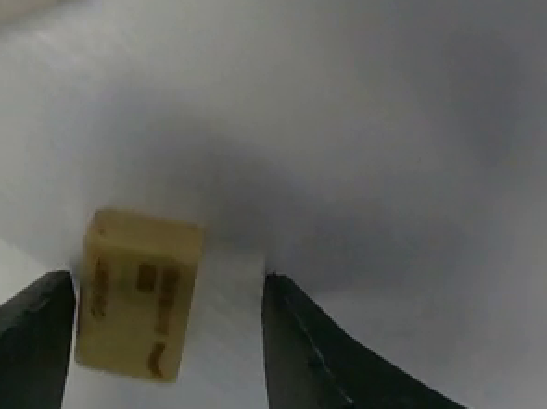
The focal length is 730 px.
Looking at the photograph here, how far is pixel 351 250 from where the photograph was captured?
144mm

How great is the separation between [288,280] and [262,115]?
33 mm

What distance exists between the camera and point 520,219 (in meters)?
0.140

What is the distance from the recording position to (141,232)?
138 millimetres

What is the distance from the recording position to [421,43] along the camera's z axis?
0.409 feet

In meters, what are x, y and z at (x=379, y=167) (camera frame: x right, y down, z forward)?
(0.019, -0.007, 0.136)

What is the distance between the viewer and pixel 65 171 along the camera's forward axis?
0.454ft

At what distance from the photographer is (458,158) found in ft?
0.440

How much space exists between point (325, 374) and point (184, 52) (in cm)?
6.2

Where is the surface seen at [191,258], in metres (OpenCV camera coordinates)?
(-0.016, 0.010, 0.136)

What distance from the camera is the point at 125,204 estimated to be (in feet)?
0.464

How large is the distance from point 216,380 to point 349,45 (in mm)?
80

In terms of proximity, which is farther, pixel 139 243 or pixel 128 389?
pixel 128 389

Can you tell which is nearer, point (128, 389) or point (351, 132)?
point (351, 132)

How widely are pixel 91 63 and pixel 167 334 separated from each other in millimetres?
54

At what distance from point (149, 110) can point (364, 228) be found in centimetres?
4.7

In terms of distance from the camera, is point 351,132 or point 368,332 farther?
point 368,332

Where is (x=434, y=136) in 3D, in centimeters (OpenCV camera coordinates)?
(2.8, -1.2, 13.2)

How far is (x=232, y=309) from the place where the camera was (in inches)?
6.01

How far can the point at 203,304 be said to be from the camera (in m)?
0.152

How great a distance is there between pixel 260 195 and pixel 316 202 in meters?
0.011
